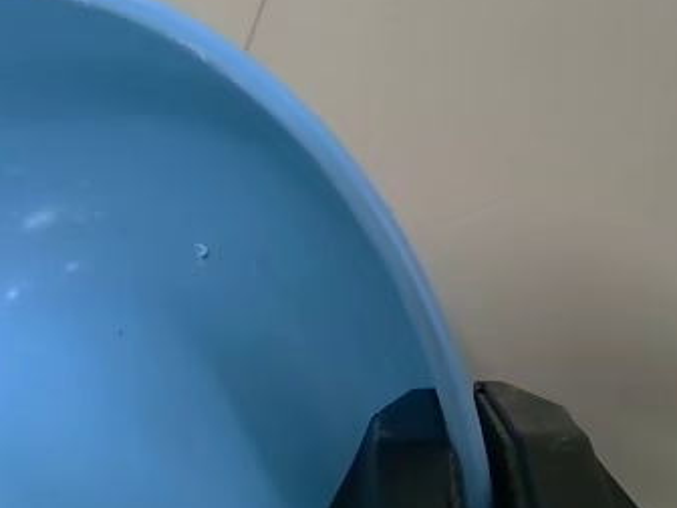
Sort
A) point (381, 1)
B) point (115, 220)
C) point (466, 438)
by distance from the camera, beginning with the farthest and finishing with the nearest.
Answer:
point (381, 1) → point (115, 220) → point (466, 438)

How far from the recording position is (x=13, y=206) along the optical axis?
130 millimetres

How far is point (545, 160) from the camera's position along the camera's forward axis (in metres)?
0.154

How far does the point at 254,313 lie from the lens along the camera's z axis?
117 millimetres

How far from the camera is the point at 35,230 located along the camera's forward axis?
0.132 metres

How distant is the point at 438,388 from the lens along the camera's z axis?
7.9cm

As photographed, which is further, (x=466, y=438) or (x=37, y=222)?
(x=37, y=222)

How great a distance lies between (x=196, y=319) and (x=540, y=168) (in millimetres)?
73

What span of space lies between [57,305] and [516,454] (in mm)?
90

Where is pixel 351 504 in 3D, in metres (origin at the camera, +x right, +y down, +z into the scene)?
(0.001, 0.022, 0.068)

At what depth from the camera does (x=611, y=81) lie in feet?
0.484

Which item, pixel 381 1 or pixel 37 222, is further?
pixel 381 1

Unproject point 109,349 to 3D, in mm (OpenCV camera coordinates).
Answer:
(-37, 16, 131)

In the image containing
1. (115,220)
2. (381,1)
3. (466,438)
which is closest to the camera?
(466,438)

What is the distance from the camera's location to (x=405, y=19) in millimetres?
184

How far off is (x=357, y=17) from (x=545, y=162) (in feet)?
0.213

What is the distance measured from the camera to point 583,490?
66 millimetres

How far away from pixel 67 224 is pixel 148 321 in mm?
20

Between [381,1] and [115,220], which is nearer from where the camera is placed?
[115,220]

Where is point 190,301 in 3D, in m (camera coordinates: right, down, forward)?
(-0.023, 0.007, 0.123)

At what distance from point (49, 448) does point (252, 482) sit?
0.038m

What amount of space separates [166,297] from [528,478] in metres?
0.074

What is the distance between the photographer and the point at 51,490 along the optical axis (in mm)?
133
